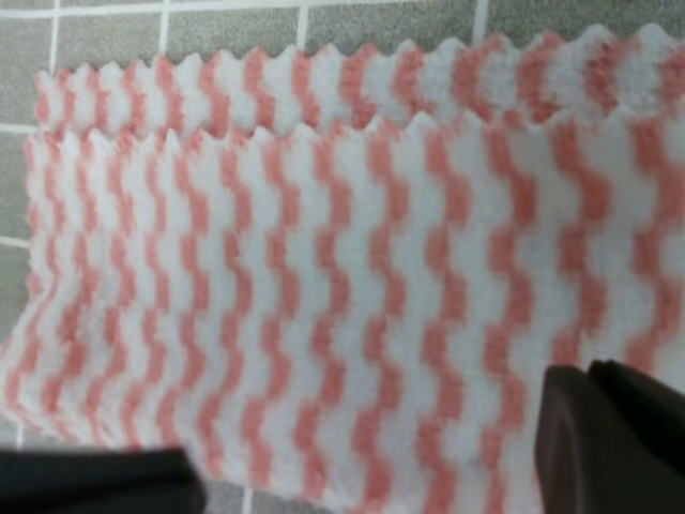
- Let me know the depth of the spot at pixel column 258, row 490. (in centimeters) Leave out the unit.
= 18.4
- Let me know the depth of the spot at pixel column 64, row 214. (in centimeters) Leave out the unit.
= 21.5
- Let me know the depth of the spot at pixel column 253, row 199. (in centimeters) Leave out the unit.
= 18.2
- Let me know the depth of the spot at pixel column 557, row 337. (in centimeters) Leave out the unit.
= 14.7
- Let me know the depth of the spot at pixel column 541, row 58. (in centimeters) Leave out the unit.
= 14.7
